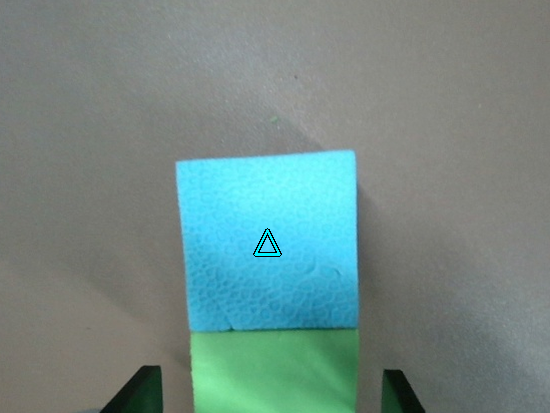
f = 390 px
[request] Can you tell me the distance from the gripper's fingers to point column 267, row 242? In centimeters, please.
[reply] Something like 7.1 cm.
